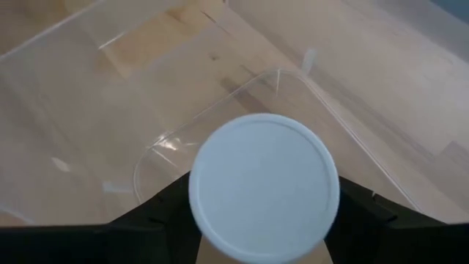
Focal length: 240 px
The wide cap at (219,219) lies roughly 4.6cm from the fingertips.
